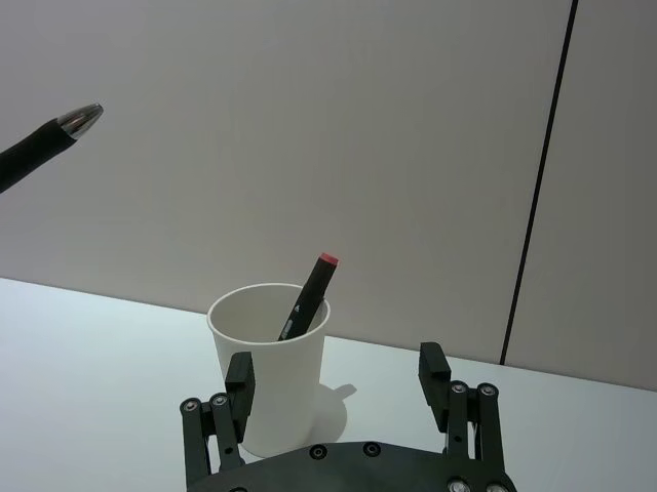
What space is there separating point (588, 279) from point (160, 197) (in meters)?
0.444

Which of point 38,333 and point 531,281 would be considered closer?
point 531,281

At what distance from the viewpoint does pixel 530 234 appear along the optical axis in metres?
0.362

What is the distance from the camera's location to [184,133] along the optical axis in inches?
16.61

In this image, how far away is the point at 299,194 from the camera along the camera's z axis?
41.1 centimetres

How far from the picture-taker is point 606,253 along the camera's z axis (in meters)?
0.349

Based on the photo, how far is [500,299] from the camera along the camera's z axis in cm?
39.1

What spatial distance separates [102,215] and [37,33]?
0.664 feet

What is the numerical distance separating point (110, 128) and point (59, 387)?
0.894ft

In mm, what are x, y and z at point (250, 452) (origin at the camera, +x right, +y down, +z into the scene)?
(-57, 158, 307)

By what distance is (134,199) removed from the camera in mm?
469

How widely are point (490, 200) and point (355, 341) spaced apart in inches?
8.10

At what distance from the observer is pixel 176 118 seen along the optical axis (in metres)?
0.418

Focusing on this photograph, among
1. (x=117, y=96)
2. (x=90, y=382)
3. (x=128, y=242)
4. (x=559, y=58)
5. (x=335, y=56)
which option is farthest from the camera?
(x=128, y=242)

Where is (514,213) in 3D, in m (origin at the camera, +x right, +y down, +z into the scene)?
(0.168, -0.029, 0.359)

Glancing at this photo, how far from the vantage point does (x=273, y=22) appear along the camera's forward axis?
0.358m

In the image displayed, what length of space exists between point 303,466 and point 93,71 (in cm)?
46.7

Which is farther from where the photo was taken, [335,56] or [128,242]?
[128,242]

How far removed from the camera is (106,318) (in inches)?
19.11

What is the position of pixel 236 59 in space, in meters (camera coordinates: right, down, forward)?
(-0.084, -0.176, 0.380)

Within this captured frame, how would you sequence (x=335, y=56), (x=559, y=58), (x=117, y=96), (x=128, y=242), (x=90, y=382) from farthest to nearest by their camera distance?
(x=128, y=242) → (x=117, y=96) → (x=90, y=382) → (x=335, y=56) → (x=559, y=58)

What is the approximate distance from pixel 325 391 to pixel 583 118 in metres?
0.318

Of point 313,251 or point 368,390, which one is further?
point 313,251
